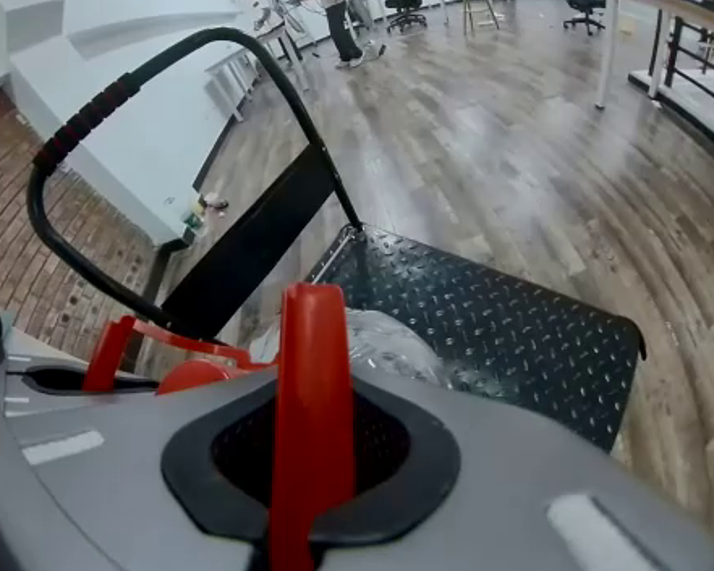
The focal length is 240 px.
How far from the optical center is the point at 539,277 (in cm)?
70.9

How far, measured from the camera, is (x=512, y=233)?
2.624ft

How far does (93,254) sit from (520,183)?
198.4 centimetres

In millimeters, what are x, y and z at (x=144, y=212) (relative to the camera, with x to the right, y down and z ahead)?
(-1152, -367, 979)

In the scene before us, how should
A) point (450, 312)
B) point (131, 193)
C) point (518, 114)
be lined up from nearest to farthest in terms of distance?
point (450, 312), point (131, 193), point (518, 114)

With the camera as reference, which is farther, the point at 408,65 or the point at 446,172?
the point at 408,65

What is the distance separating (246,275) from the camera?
1.472 ft

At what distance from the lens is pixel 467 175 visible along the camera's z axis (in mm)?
969

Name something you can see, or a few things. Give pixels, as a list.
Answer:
- handle (310,427)

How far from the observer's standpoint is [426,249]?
0.669 meters

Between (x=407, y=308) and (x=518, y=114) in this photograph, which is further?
(x=518, y=114)

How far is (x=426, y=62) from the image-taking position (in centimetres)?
170.4

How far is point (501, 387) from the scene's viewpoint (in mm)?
480

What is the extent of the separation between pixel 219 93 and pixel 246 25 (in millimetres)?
2731

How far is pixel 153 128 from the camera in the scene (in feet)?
3.713

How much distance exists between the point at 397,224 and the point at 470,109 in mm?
978

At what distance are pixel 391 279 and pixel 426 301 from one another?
113mm

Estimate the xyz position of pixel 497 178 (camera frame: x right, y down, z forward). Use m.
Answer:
(0.611, -0.427, 0.918)
